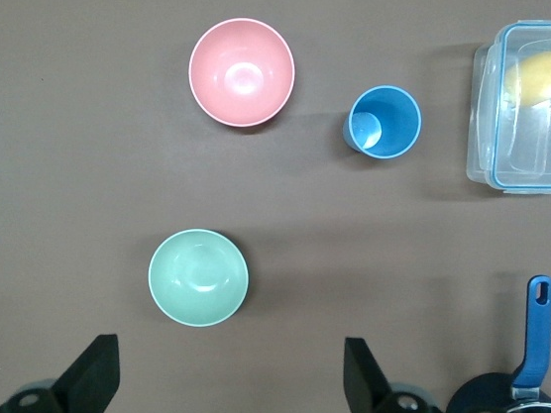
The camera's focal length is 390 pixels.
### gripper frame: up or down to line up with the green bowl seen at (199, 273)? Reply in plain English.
It's down in the gripper's frame.

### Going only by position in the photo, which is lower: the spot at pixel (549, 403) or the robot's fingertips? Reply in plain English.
The spot at pixel (549, 403) is lower in the photo.

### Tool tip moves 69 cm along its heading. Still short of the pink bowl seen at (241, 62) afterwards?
no

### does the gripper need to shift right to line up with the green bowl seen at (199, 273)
no

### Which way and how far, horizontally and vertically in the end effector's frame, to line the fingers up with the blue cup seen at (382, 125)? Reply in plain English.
Go 18.3 cm right and 12.8 cm up.

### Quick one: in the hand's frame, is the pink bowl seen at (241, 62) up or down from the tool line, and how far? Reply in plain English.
The gripper should go 21.2 cm up.

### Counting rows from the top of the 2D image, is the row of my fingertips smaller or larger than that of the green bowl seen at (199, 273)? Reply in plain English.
The row number is larger for the fingertips.

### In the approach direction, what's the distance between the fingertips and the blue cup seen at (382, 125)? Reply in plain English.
Estimated 38.2 cm.

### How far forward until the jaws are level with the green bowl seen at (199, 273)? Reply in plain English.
39.3 cm in the pointing direction.

